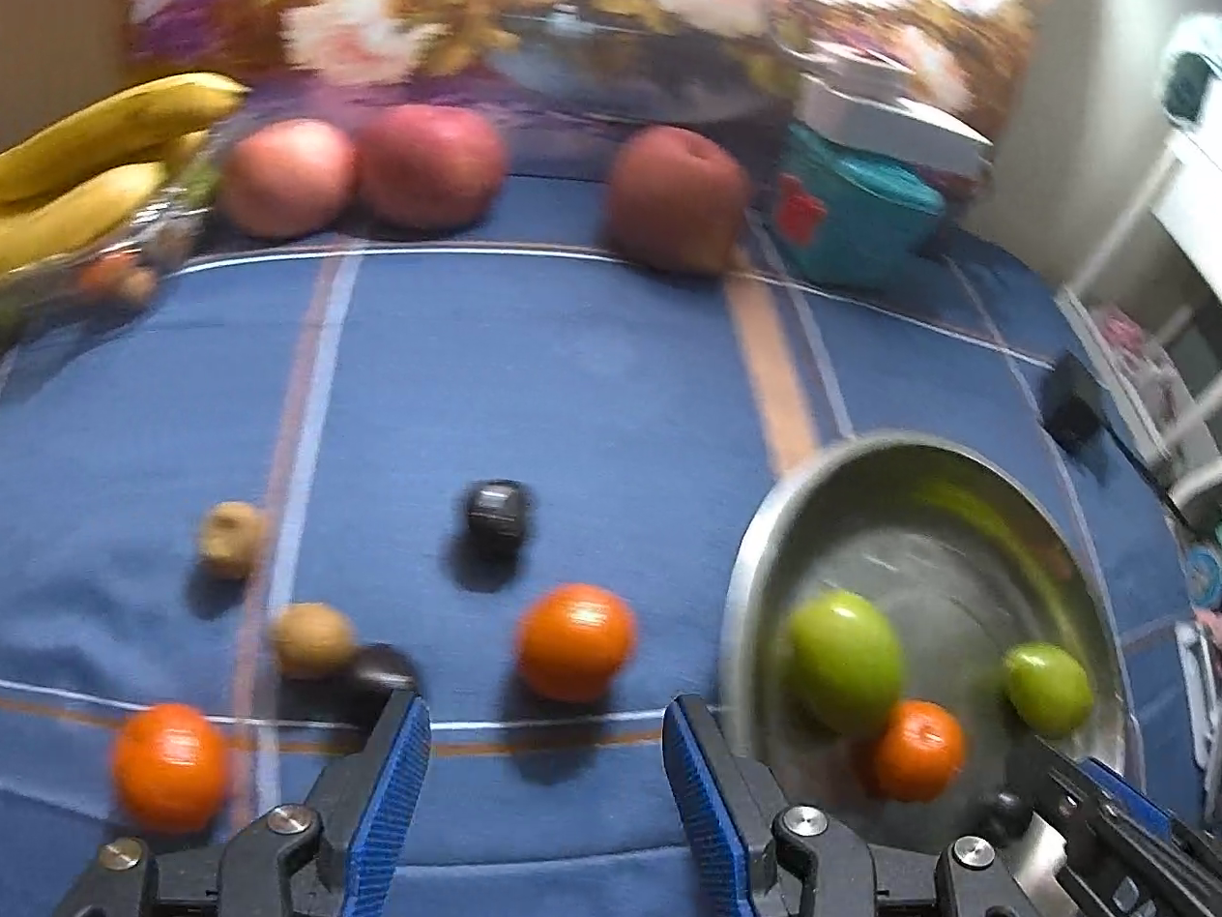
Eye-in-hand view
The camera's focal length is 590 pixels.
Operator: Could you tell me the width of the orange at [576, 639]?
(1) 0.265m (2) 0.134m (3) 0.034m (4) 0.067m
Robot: 3
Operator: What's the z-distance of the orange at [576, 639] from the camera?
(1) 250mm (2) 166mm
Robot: 2
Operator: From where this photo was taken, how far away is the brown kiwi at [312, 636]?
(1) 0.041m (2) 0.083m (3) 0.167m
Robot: 3
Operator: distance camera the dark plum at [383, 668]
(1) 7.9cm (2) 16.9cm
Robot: 2
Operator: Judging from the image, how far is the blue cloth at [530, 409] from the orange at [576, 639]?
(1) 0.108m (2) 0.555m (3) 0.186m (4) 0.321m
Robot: 1
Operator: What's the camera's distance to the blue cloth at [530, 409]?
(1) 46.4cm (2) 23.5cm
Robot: 2
